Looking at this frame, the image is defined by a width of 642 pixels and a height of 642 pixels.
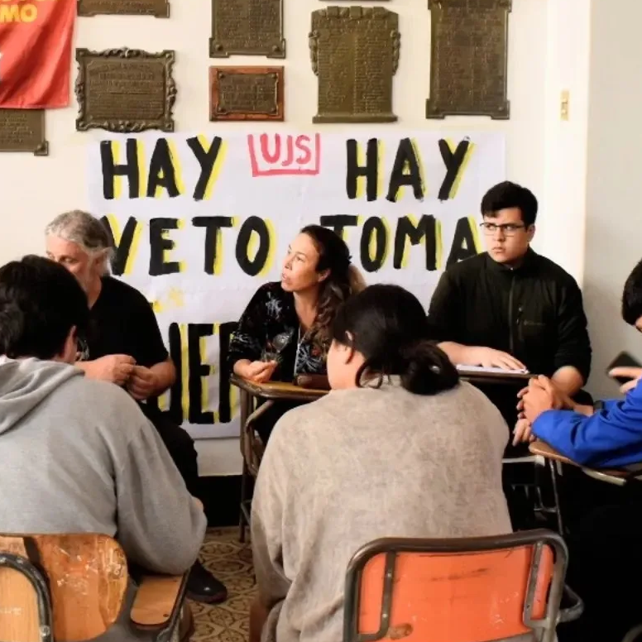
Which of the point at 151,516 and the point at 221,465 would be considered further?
the point at 221,465

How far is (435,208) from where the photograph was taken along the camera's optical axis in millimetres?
5310

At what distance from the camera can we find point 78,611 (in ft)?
7.49

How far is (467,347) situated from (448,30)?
1.39m

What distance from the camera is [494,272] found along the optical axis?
4764 millimetres

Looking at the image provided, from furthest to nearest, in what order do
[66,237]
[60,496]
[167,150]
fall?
[167,150], [66,237], [60,496]

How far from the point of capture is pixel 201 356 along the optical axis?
521 centimetres

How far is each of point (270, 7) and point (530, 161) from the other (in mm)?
1173

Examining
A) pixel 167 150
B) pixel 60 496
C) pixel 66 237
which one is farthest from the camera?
pixel 167 150

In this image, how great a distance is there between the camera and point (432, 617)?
89.3 inches

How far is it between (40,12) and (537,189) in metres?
1.99

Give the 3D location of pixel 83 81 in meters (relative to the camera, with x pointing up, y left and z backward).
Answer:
(0.87, 0.86, -5.02)

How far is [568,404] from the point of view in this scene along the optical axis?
11.2 ft

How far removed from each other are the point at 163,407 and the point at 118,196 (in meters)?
0.80

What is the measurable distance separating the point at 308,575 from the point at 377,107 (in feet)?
10.0

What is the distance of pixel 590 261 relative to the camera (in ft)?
16.9

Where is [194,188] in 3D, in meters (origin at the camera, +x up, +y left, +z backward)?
(0.49, 0.47, -5.13)

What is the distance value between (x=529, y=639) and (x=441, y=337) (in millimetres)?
2447

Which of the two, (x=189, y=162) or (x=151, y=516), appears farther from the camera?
(x=189, y=162)

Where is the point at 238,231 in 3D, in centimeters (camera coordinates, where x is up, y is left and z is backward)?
(33, 31, -519)

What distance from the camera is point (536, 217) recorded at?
16.7 feet

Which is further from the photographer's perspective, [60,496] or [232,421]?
[232,421]

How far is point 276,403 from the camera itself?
14.7ft
